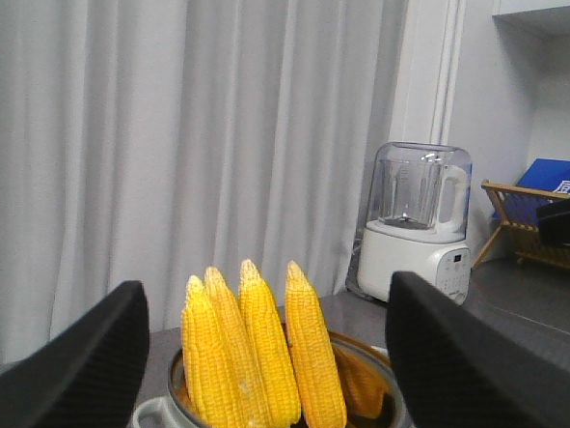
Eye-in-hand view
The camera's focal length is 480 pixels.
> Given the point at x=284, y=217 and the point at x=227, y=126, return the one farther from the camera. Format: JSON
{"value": "point at x=284, y=217"}
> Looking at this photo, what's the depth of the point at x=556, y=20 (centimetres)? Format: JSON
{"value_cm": 135.3}
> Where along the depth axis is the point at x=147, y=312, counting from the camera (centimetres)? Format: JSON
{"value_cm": 11.6}
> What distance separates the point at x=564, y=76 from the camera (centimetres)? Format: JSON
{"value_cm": 154.8}
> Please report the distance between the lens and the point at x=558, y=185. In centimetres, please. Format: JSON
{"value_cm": 150.2}
